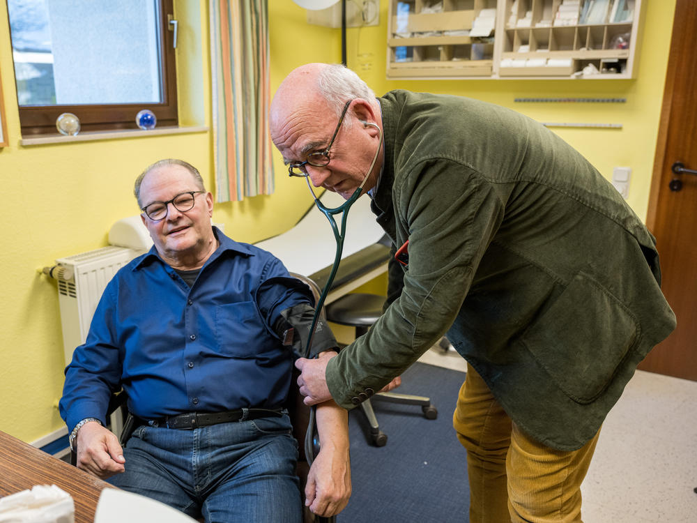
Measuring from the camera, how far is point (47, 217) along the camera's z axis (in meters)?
2.16

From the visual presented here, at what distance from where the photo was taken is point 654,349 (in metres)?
3.16

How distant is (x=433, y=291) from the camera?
3.43 feet

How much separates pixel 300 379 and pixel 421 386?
5.79ft

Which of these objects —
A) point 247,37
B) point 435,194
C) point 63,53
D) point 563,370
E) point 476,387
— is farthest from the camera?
point 247,37

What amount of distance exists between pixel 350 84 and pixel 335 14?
269 cm

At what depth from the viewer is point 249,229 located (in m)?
3.18

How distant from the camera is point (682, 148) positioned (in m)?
2.89

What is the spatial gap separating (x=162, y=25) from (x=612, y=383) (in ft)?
7.63

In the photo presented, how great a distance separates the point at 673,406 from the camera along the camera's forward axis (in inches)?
113

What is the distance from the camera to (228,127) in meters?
2.84

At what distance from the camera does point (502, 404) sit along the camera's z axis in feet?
4.37

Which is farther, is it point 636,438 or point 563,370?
point 636,438

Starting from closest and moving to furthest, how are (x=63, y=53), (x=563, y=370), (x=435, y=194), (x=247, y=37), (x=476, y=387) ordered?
(x=435, y=194)
(x=563, y=370)
(x=476, y=387)
(x=63, y=53)
(x=247, y=37)

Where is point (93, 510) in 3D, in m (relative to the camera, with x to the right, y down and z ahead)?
(-0.38, 0.37, 0.92)

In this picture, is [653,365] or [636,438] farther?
[653,365]

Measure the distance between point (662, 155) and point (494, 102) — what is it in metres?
0.87

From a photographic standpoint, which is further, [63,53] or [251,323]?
[63,53]

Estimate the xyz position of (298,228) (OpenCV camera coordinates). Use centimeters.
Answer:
(-27, -18, 340)

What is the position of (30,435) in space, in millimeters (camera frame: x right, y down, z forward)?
(-1158, 633, 2250)

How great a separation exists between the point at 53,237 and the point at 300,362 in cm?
132

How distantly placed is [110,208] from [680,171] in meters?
2.54

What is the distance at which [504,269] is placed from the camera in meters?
1.18
